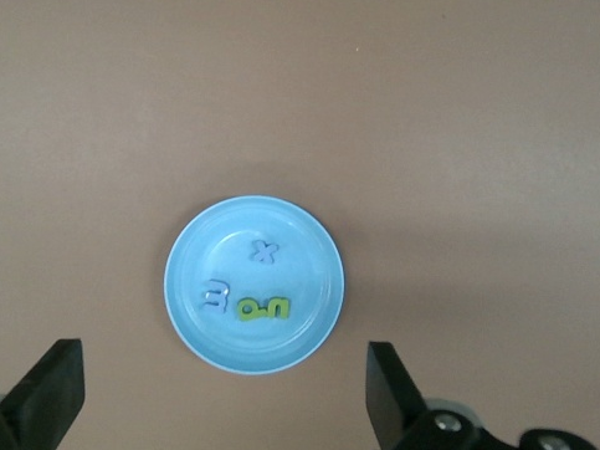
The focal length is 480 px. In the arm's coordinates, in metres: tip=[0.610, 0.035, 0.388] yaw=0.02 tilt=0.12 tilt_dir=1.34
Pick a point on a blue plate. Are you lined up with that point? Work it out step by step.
Blue plate: at (255, 277)
Going straight down, the gripper lands at: (237, 250)
Error right in the picture ≈ 0.020 m
Error up in the picture ≈ -0.032 m
Picture right, in the arm's axes = (cos(yaw), sin(yaw)) = (cos(0.02), sin(0.02)) = (1.000, 0.020)
Picture up, in the arm's axes = (-sin(yaw), cos(yaw)) = (-0.020, 1.000)
Move = error right · picture right + error up · picture up = 0.020 · (1.000, 0.020) + (-0.032) · (-0.020, 1.000) = (0.021, -0.032) m
Goal = tip + move = (0.610, 0.035) + (0.021, -0.032) = (0.631, 0.003) m
Length of the move = √(0.021² + (-0.032)²) = 0.038 m
Lined up (within 0.02 m)? 0.038 ≥ 0.02, so no
